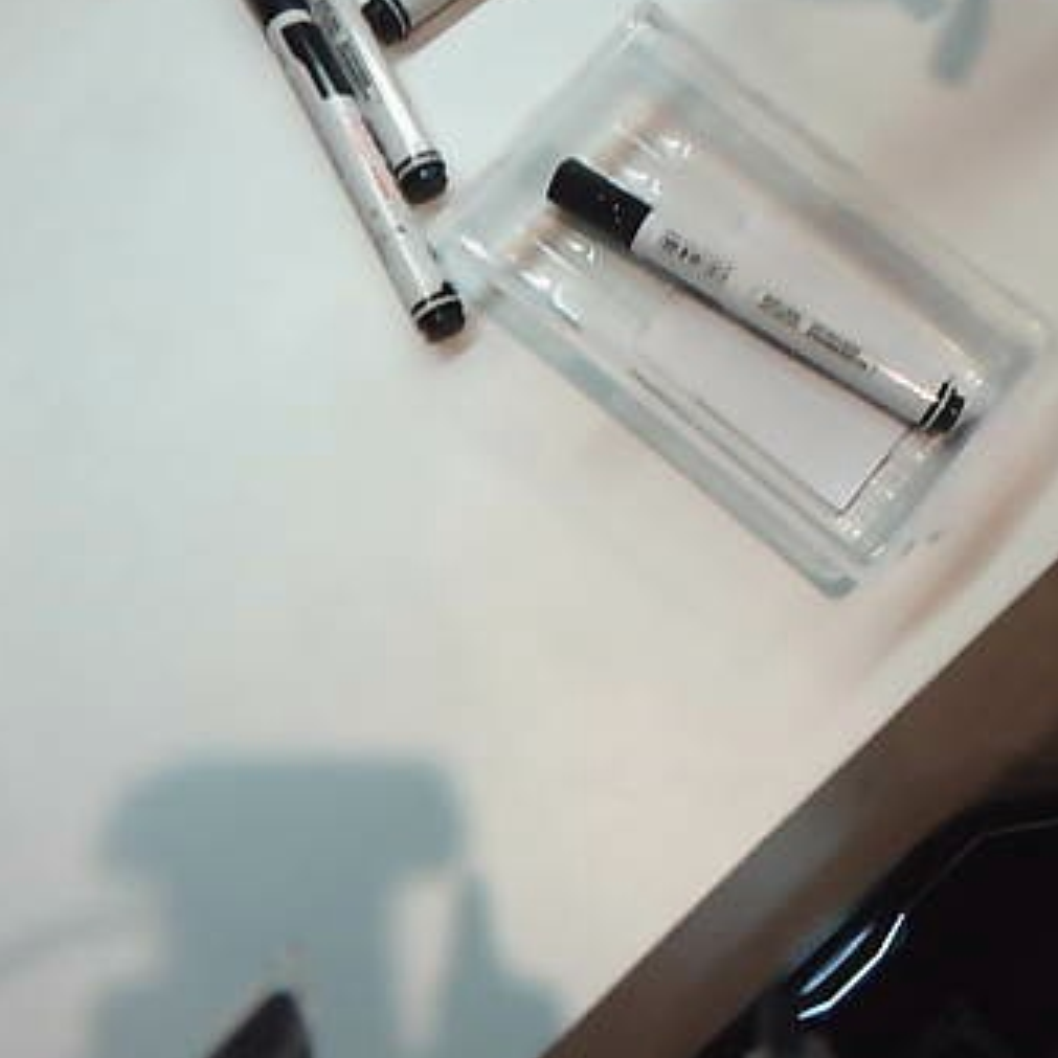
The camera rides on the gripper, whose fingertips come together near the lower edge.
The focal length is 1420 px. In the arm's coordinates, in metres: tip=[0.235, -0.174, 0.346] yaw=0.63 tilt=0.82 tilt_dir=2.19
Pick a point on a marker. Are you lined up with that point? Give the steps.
Marker: at (312, 70)
Going straight down, the gripper lands at: (597, 974)
Gap right in the image ~ -0.099 m
Gap up in the image ~ 0.265 m
Image right, in the arm's axes = (cos(yaw), sin(yaw)) = (cos(0.63), sin(0.63)) = (0.808, 0.589)
Image up, in the arm's axes = (-sin(yaw), cos(yaw)) = (-0.589, 0.808)
Move = gap right * image right + gap up * image up = -0.099 * (0.808, 0.589) + 0.265 * (-0.589, 0.808) = (-0.236, 0.156) m
New position = tip + move = (0.235, -0.174) + (-0.236, 0.156) = (-0.001, -0.018) m
Distance to move = sqrt((-0.236)**2 + 0.156**2) = 0.283 m
Lined up (within 0.02 m)? 0.283 >= 0.02, so no
